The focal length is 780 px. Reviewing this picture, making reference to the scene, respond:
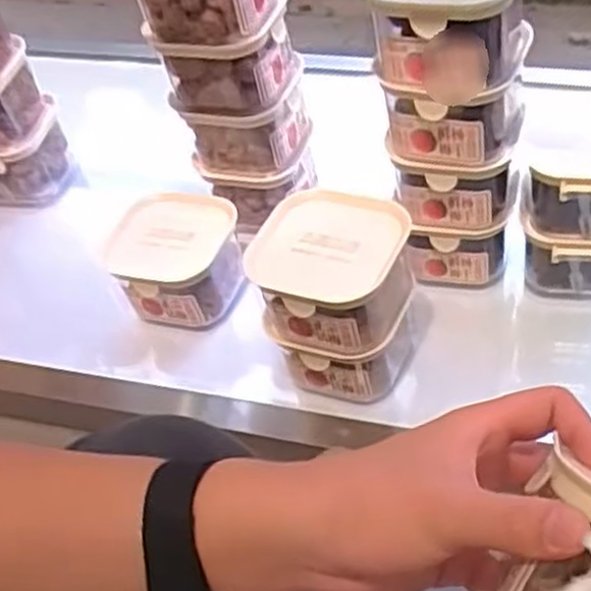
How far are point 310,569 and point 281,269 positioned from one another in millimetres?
339

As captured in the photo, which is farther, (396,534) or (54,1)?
(54,1)

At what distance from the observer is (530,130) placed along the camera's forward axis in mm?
682

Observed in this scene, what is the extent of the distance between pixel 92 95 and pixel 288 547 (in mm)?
999

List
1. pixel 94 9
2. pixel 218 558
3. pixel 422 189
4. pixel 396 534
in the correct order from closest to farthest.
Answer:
pixel 396 534 < pixel 218 558 < pixel 422 189 < pixel 94 9

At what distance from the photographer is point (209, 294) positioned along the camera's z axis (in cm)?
75.4

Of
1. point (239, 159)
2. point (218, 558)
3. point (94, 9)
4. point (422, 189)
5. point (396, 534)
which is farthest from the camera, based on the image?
point (94, 9)

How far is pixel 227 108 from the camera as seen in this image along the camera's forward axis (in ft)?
2.587

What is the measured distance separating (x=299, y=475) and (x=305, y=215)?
358 millimetres

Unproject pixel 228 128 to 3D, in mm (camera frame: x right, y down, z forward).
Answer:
(-56, -148, 787)

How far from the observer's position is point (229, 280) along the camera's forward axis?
2.582 ft

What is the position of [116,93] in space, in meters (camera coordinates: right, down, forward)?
(-0.235, -0.264, 1.193)

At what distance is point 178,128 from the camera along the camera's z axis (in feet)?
4.016

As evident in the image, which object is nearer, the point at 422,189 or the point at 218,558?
the point at 218,558

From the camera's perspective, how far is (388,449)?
0.316 metres

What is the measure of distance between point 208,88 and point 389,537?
0.591 meters

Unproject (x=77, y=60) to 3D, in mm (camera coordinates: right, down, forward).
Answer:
(-279, -298, 1174)

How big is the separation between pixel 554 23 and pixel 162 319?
79.4 centimetres

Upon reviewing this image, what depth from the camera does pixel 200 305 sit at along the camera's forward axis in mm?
753

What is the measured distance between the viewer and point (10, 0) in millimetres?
1521

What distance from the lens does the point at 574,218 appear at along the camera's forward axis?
2.138 feet

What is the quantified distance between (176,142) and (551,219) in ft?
2.306
